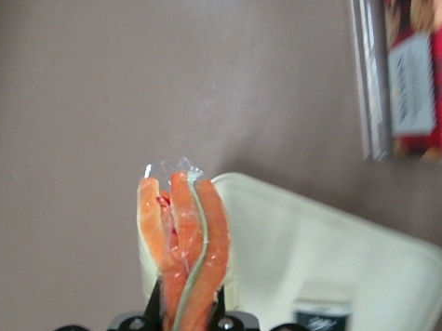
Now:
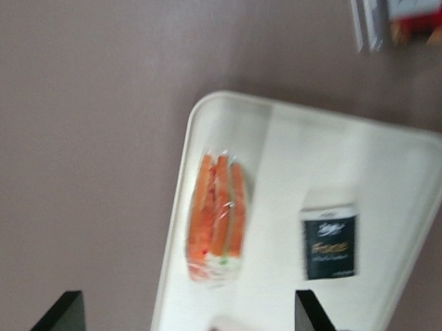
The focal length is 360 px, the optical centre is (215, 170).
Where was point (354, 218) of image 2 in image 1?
[346, 318]
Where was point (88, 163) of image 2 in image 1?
[103, 216]
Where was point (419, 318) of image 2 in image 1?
out of view
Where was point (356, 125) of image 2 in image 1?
[357, 224]
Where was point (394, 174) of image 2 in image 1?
[390, 279]
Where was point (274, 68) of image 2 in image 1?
[286, 160]
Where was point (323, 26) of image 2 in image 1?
[334, 132]
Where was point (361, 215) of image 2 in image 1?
[355, 314]
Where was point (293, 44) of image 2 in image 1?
[306, 142]
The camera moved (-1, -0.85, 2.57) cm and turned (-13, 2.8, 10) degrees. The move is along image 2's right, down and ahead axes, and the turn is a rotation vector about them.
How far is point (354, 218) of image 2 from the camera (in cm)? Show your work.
Match in image 1: (346, 318)
Lens distortion: small
Without the rotation = (346, 318) rotated by (13, -2.8, -10) degrees = (335, 207)
Disparity in x = 335 − 354 = -19 px
Pixels from centre = 335 − 215 = 120 px
Depth = (focal length × move right − pixels from centre × move ahead) ÷ disparity = (360 × (-1) − 120 × 2.57) ÷ (-19) = (-360 − 308.4) ÷ (-19) = -668.4 ÷ (-19) = 35.2 cm
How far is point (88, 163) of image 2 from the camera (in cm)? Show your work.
Match in image 1: (103, 216)
Lens distortion: small
Without the rotation = (103, 216) rotated by (13, -2.8, -10) degrees = (87, 155)
Disparity in y = 155 − 163 = -8 px, too small to triangulate
Depth by eye ≈ 37.5 cm
